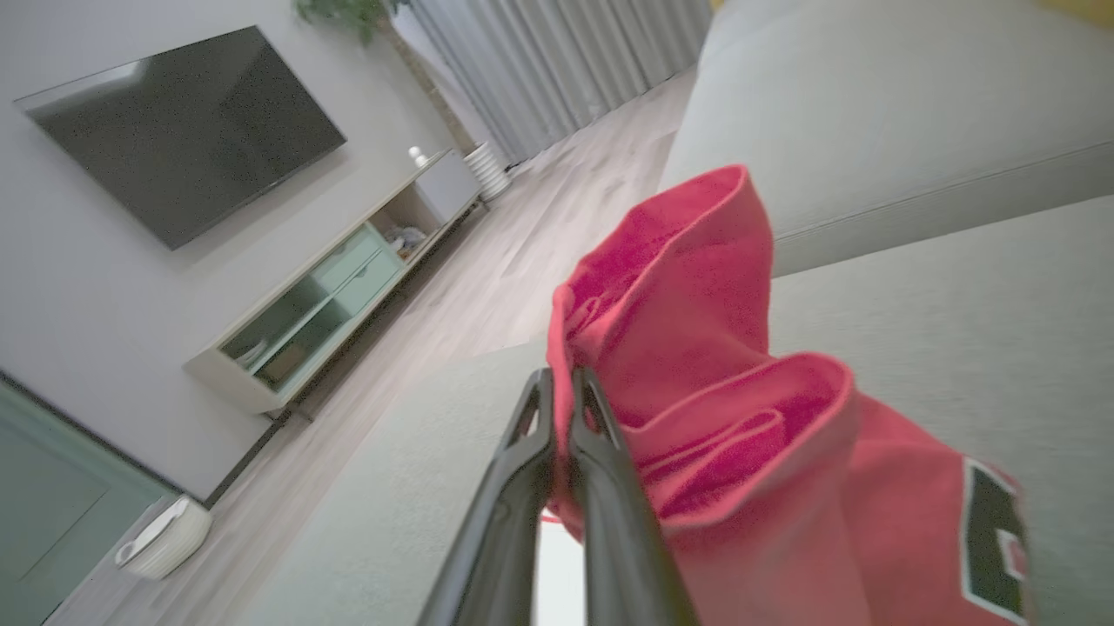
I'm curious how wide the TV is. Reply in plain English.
The true width of the TV is 0.733 meters.
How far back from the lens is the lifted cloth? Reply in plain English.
The distance from the camera to the lifted cloth is 0.122 meters.
